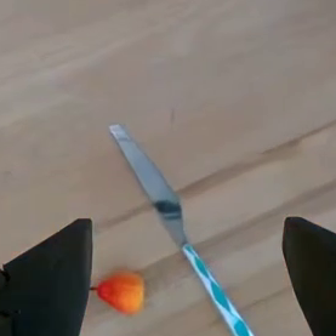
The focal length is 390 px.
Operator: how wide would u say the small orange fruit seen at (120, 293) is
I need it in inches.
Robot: Best guess: 1.4 in.
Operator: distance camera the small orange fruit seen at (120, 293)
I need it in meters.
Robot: Somewhere near 0.287 m.
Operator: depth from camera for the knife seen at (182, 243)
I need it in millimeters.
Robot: Estimated at 305 mm.
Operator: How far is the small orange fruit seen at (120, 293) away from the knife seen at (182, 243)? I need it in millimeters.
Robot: Estimated: 60 mm.
